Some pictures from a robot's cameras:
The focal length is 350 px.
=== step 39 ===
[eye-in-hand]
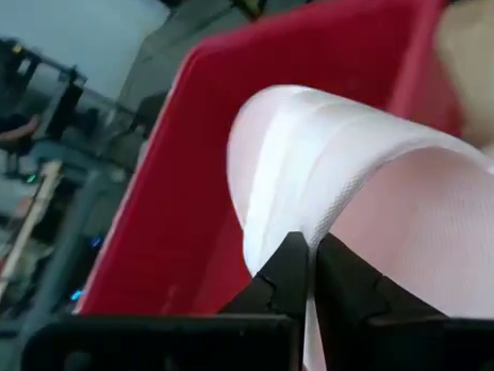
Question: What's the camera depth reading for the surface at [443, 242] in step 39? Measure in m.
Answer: 0.12

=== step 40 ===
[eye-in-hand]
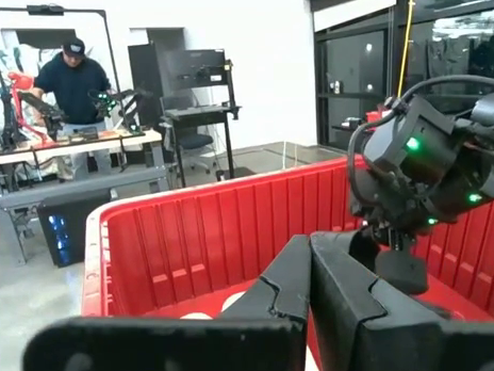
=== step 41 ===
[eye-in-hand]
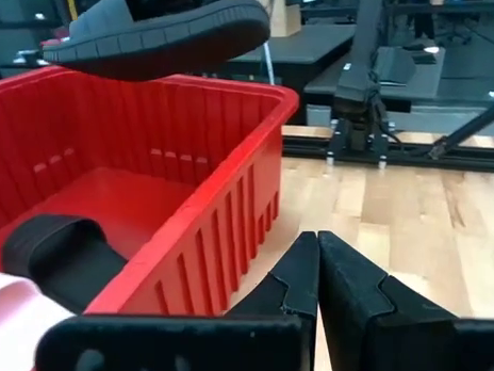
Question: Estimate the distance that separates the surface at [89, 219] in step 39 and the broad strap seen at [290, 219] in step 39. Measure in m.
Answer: 3.33

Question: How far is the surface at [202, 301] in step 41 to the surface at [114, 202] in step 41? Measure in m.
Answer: 0.36

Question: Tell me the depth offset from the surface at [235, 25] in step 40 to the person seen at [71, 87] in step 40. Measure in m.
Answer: -1.65

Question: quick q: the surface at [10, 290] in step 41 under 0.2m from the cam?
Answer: no

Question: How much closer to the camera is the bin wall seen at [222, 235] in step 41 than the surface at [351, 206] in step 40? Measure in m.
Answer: 0.05

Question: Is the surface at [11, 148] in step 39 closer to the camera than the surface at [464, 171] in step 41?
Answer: no

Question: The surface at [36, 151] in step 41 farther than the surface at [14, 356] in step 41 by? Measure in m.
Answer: 0.26

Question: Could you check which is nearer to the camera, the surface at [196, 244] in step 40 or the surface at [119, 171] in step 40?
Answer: surface at [196, 244] in step 40

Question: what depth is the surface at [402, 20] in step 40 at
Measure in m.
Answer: 4.11

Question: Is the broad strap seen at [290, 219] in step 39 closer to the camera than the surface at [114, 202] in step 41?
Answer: yes

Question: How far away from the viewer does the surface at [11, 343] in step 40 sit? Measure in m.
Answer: 2.02

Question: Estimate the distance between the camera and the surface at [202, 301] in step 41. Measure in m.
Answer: 0.35

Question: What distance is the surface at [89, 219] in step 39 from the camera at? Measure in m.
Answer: 3.13

